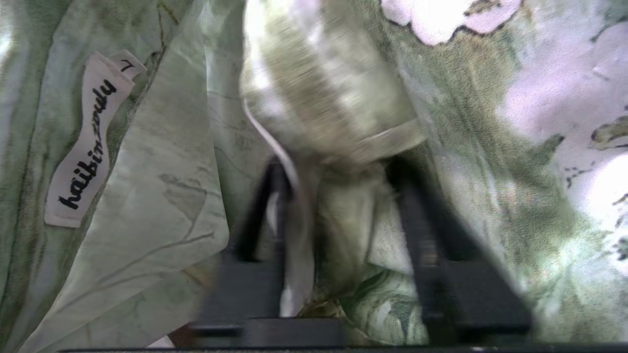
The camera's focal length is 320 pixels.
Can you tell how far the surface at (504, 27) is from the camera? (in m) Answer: 0.096 m
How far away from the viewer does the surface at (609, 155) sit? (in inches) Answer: 3.8 in
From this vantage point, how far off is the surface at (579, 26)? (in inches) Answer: 3.5 in
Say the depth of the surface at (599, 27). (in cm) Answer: 8.6 cm
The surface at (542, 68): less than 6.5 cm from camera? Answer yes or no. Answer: no
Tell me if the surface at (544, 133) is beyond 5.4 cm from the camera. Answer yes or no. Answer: yes
